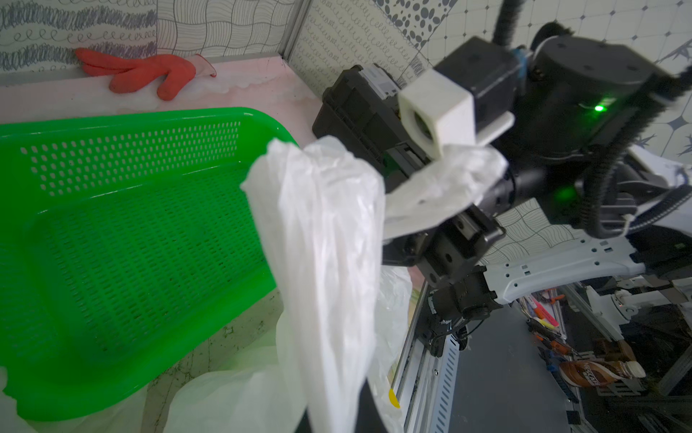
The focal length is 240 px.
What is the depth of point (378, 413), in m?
0.061
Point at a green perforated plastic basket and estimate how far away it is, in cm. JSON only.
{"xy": [133, 265], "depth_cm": 30.7}
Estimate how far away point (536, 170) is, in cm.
18.6
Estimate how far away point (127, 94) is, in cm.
41.4
